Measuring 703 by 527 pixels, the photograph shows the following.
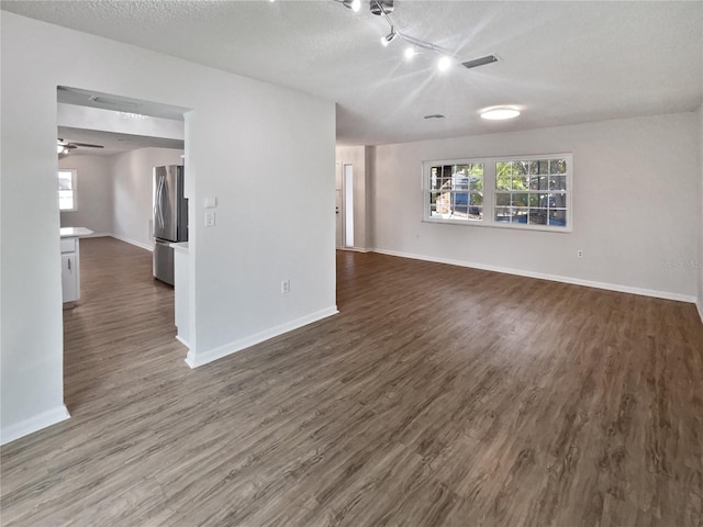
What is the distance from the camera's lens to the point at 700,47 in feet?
8.79

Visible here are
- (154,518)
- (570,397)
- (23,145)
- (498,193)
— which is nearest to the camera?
(154,518)

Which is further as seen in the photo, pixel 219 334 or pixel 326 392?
pixel 219 334

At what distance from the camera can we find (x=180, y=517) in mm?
1660

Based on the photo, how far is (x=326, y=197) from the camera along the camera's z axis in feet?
13.8

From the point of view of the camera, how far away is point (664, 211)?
5.01 metres

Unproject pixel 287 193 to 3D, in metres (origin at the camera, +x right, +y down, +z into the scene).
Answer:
(-0.63, -0.68, 3.77)

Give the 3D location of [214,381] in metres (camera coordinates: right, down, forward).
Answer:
(-1.01, 0.88, 2.86)

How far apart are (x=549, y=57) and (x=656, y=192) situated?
11.1 ft

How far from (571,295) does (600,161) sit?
77.6 inches

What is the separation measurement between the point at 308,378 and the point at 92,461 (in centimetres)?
138

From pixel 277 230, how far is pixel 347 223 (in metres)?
5.66

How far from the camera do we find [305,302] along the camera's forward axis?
4109 millimetres

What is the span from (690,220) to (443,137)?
3.81 metres

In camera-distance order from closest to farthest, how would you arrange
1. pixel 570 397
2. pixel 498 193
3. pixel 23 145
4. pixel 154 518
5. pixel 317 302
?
pixel 154 518
pixel 23 145
pixel 570 397
pixel 317 302
pixel 498 193

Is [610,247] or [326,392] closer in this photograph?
[326,392]

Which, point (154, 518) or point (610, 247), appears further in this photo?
point (610, 247)

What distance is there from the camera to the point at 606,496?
1775mm

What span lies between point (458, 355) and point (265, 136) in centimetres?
258

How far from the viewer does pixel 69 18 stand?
2.20 m

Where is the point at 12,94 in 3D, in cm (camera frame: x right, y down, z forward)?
(-187, -93, 213)

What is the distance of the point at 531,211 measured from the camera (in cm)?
629

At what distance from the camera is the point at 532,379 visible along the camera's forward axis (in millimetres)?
2895
